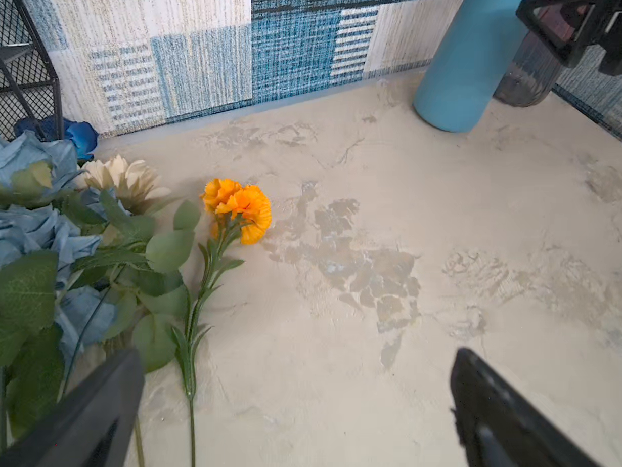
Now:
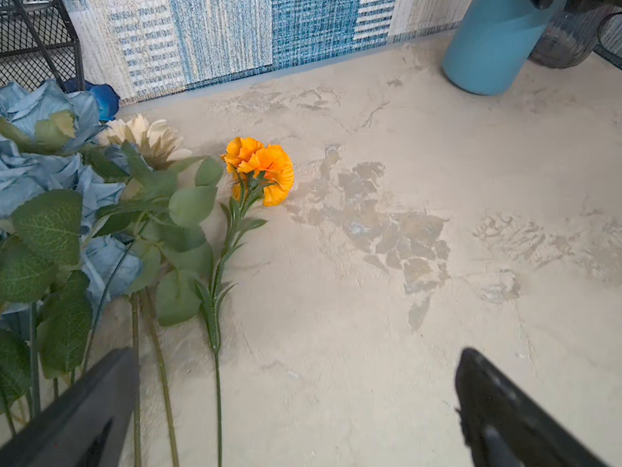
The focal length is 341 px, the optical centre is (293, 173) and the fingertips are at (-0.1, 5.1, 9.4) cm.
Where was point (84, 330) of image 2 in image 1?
[56, 383]
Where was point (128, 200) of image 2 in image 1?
[105, 247]
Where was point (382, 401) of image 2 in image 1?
[355, 444]
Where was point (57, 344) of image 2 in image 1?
[27, 400]
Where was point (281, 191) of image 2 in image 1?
[258, 229]
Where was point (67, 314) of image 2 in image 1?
[38, 368]
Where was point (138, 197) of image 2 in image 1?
[115, 243]
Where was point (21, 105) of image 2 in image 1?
out of view
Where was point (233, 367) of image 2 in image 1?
[208, 414]
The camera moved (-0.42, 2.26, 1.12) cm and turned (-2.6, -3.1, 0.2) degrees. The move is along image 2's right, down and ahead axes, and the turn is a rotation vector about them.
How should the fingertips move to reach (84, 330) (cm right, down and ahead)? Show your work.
Match in image 1: (56, 383)
Lens distortion: small, but non-square pixels can throw off triangulation
Depth ≈ 23.2 cm
Right of the camera ≈ -14.2 cm
Down from the camera ≈ 10.1 cm
Offset = (right, down, depth) - fingertips = (-14.2, 10.1, 23.2) - (-0.1, 5.1, 9.4) = (-14.1, 5.0, 13.8) cm
If I closed now, would that point be between the fingertips? no
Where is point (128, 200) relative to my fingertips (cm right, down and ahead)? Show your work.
Match in image 1: (105, 247)
Lens distortion: small, but non-square pixels can throw off triangulation
Depth ≈ 25.1 cm
Right of the camera = (x - centre x) × depth / focal length = (128 - 293) × 25.1 / 341 = -12.1 cm
Down from the camera = (y - centre y) × depth / focal length = (200 - 173) × 25.1 / 341 = 2.0 cm
Offset = (right, down, depth) - fingertips = (-12.1, 2.0, 25.1) - (-0.1, 5.1, 9.4) = (-12.0, -3.1, 15.7) cm
If I closed now, would that point be between the fingertips? no
